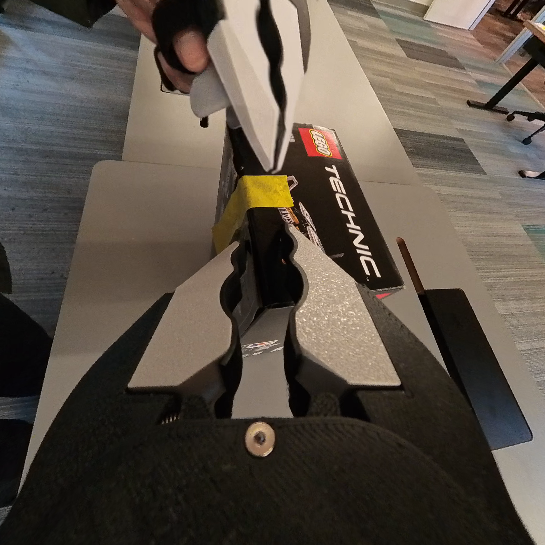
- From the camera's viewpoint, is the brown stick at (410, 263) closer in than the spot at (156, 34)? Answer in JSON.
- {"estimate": false}
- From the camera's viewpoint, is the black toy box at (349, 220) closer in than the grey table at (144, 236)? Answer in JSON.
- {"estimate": true}
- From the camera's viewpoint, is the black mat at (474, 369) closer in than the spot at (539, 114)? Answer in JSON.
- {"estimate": true}
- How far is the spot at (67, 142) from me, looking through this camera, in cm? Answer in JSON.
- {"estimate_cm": 130.0}
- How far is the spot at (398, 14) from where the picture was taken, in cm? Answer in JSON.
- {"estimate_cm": 351.2}
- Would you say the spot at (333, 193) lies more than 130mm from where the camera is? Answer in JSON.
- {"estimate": true}
